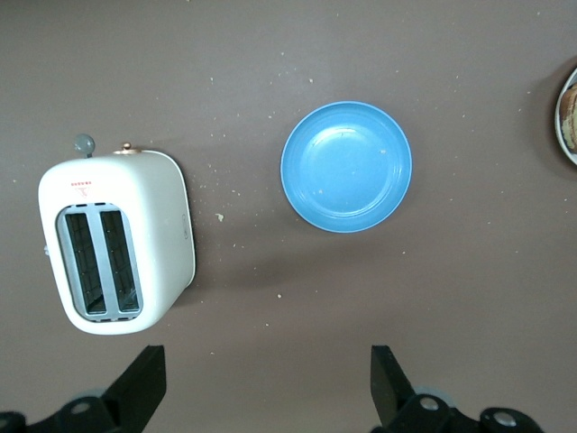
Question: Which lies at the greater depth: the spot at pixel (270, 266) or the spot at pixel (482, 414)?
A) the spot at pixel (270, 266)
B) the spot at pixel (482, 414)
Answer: A)

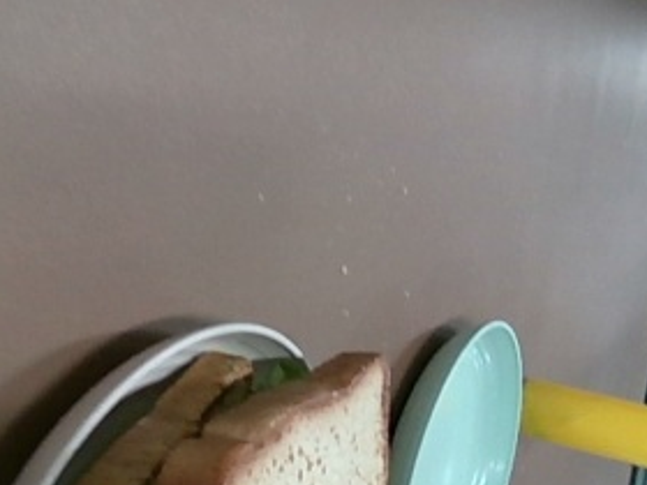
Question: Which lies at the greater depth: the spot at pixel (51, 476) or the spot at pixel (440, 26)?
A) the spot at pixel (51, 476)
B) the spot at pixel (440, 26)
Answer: B)

